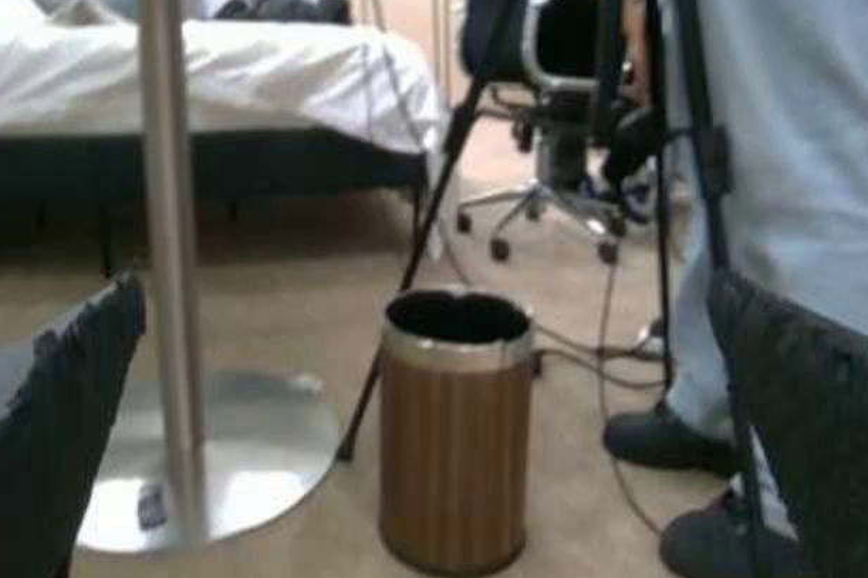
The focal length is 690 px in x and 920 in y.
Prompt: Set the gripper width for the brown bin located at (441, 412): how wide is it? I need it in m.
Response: 0.191

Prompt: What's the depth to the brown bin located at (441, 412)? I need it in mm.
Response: 857

